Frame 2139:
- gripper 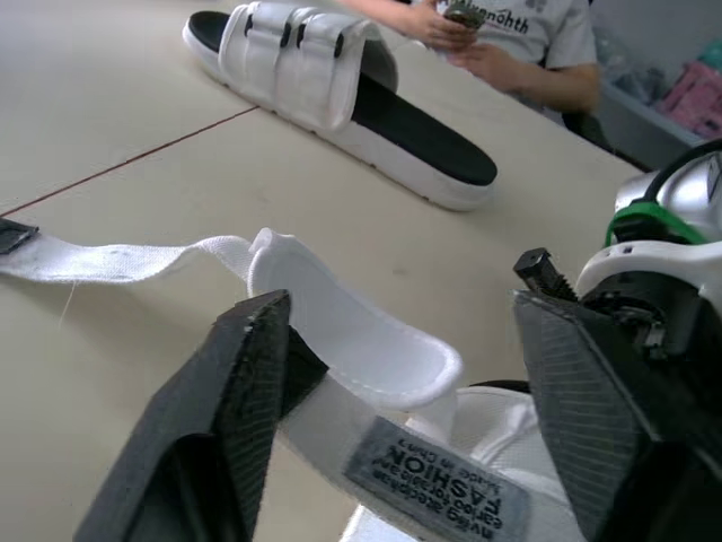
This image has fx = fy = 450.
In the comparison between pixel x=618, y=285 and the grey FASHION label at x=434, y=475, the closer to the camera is the grey FASHION label at x=434, y=475.
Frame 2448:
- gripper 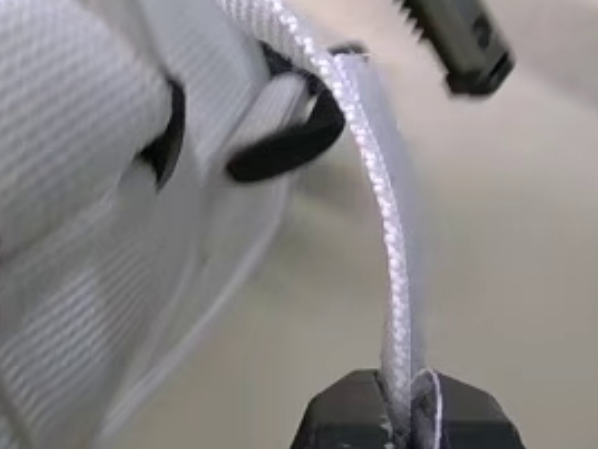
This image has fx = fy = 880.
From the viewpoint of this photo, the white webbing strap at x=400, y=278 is 0.084m away.
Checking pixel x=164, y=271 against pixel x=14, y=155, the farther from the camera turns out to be pixel x=164, y=271.
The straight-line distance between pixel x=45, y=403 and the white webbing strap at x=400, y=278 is 0.035m.
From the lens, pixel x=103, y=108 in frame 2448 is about 0.075m away.
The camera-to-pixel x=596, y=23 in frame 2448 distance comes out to 0.300m.
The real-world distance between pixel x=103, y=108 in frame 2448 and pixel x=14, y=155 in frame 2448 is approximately 0.010m.
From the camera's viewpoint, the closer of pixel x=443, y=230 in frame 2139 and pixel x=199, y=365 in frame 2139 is pixel x=199, y=365 in frame 2139.
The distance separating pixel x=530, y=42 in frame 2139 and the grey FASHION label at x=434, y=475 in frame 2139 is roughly 1.065m.
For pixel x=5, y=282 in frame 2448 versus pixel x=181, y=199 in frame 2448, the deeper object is pixel x=181, y=199 in frame 2448.
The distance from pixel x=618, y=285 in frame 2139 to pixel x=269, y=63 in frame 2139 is 0.263m.
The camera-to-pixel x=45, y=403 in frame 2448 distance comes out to 0.076m.
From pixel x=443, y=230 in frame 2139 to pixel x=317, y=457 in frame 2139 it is 0.237m.
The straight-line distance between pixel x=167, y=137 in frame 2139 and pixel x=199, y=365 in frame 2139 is 0.235m.
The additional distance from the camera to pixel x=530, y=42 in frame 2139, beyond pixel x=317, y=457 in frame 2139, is 0.855m.
